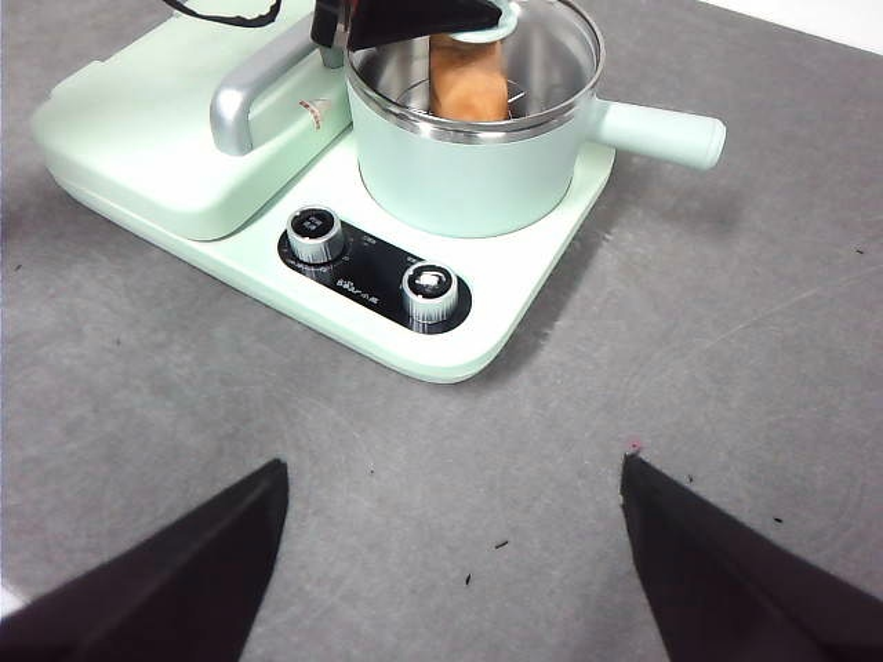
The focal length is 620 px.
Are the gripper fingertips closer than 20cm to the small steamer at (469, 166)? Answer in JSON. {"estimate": false}
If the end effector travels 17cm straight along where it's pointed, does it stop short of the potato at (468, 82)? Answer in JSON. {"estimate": true}
